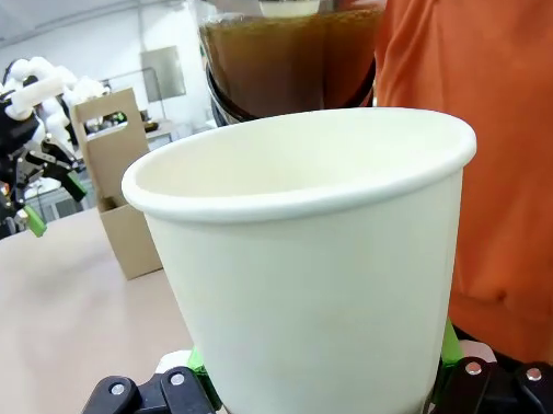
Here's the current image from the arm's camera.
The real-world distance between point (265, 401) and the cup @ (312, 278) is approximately 4 cm.
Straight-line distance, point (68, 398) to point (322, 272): 32 cm.
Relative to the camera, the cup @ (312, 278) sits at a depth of 6 cm.
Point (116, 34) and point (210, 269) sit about 649 cm from each other.
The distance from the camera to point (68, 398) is 28 cm.
